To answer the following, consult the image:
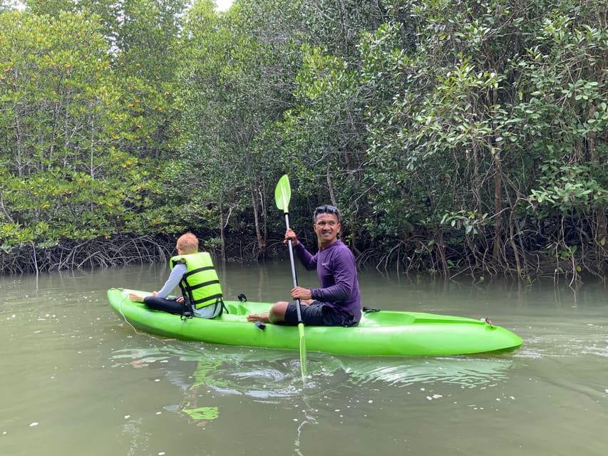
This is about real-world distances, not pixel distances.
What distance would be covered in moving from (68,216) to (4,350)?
7308 millimetres

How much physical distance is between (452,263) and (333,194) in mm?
2351

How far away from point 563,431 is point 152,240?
11602 mm

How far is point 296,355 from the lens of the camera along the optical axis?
3.72m

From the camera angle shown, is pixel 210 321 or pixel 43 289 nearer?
pixel 210 321

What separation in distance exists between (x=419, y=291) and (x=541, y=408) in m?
3.96

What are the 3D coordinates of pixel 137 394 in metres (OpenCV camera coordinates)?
(-0.99, 0.99, 2.96)

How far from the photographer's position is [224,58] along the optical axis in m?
10.2

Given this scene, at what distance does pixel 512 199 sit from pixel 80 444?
6.47 m

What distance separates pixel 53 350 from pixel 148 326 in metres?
0.81

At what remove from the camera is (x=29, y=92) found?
10.3 m

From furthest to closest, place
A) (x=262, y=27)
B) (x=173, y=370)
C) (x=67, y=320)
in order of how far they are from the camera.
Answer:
(x=262, y=27) → (x=67, y=320) → (x=173, y=370)

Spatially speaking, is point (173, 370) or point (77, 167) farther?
point (77, 167)

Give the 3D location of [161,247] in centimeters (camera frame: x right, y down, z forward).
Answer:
(-362, 50, 1261)

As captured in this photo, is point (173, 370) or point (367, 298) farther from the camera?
point (367, 298)

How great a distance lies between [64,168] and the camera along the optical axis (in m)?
10.7

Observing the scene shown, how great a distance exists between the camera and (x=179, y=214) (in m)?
12.2

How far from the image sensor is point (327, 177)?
27.8ft

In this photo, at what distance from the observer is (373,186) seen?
7.69m

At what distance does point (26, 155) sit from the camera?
35.6 ft

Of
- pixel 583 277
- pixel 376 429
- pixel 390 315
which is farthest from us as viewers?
pixel 583 277

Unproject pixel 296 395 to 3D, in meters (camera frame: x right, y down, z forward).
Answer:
(-0.04, 0.96, 2.85)

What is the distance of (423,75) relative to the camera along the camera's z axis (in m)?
6.38
